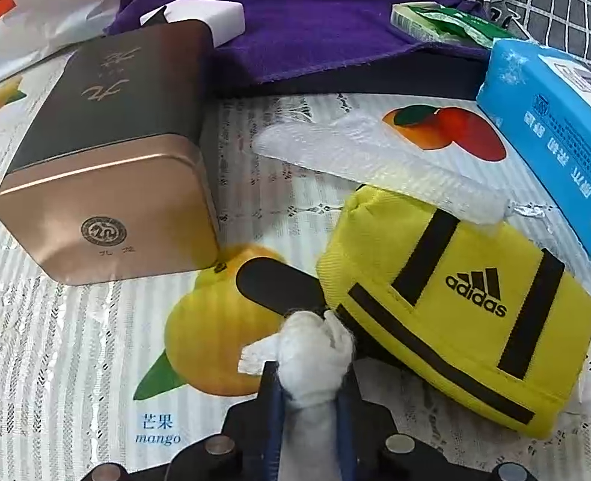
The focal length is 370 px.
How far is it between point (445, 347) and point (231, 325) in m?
0.078

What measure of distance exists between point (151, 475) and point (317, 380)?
0.181 feet

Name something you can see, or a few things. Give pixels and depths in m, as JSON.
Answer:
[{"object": "gold tin box", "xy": [114, 174], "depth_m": 0.104}, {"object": "blue tissue pack", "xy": [589, 150], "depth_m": 0.143}, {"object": "fruit-print tablecloth", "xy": [12, 343], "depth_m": 0.127}, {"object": "bunched white cloth", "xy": [315, 361], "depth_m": 0.106}]

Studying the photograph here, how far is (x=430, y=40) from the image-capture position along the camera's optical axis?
261 millimetres

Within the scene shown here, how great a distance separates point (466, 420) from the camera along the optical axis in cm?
11.3

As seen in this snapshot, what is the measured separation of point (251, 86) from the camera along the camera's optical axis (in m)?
0.209

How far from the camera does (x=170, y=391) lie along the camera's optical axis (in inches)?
4.71

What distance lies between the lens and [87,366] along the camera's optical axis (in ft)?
0.406

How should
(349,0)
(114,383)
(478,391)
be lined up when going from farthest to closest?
1. (349,0)
2. (114,383)
3. (478,391)

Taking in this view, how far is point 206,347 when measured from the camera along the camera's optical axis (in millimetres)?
131

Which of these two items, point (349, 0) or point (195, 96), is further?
point (349, 0)

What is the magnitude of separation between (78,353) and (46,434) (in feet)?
0.121

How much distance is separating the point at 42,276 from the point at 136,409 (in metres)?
0.085

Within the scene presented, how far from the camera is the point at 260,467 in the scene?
6.8cm

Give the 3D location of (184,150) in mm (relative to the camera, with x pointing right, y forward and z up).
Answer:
(-34, 107, 28)

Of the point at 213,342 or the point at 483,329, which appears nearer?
the point at 483,329

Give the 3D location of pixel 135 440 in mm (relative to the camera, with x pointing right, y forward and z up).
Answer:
(-58, 108, -69)

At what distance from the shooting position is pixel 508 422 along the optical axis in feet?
0.317
